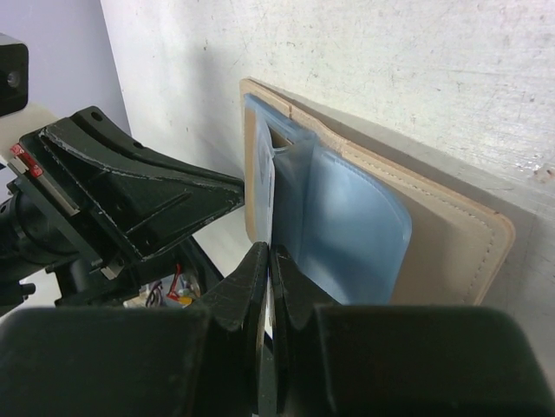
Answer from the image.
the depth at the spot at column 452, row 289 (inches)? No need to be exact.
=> 4 inches.
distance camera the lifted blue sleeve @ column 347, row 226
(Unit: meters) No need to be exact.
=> 0.14 meters.
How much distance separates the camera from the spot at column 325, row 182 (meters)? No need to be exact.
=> 0.14 meters.
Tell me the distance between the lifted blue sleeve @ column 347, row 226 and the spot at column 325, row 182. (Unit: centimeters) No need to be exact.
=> 2 centimeters.
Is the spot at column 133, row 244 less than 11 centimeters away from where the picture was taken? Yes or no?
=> No.
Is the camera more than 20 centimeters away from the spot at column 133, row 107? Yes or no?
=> Yes.
